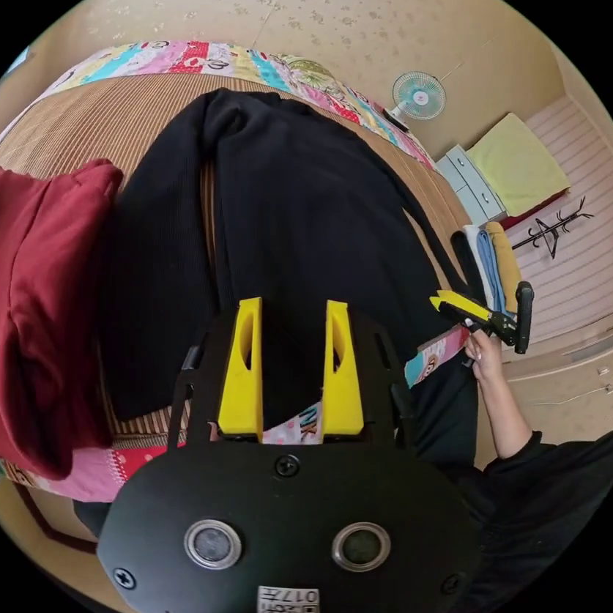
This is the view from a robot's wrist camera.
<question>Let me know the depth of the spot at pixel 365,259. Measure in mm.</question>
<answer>318</answer>
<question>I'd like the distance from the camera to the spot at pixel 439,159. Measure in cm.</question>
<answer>181.4</answer>
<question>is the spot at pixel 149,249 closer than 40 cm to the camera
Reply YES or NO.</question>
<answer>YES</answer>
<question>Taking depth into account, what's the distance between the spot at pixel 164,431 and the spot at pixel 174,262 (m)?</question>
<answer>0.169</answer>
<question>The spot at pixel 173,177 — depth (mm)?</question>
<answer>198</answer>
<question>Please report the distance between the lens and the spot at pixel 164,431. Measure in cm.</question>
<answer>14.2</answer>
